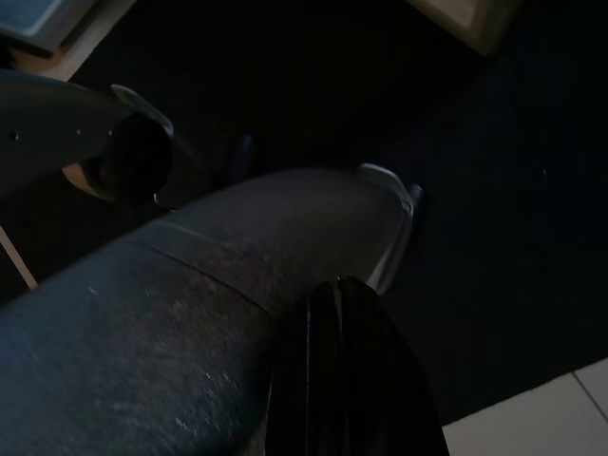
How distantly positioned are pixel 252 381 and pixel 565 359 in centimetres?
64.0

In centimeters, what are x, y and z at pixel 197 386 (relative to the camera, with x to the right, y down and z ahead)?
(-2.2, 3.4, 7.8)

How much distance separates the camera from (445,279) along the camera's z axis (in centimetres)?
59.6

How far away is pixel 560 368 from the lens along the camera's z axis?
0.562 m

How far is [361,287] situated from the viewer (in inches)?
3.59

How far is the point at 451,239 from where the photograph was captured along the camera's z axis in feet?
1.932

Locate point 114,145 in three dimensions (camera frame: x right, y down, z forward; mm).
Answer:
(-154, -62, 307)

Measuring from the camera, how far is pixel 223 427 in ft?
0.250

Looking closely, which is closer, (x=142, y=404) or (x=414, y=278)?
(x=142, y=404)

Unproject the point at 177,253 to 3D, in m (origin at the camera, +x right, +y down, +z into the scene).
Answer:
(-0.034, 0.008, 0.102)

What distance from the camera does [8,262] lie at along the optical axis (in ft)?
2.771

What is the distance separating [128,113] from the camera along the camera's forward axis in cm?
32.2

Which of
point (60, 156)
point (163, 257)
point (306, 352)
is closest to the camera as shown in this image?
point (306, 352)

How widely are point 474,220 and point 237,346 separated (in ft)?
1.849

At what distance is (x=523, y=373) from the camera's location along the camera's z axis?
577 millimetres

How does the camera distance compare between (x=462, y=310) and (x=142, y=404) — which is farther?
(x=462, y=310)

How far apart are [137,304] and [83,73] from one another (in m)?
0.872

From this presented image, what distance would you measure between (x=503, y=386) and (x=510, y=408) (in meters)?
0.036

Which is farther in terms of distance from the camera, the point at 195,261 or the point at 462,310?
the point at 462,310

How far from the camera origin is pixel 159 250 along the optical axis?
102 millimetres

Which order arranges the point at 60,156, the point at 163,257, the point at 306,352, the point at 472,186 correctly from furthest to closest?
the point at 472,186, the point at 60,156, the point at 163,257, the point at 306,352

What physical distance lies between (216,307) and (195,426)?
25 millimetres
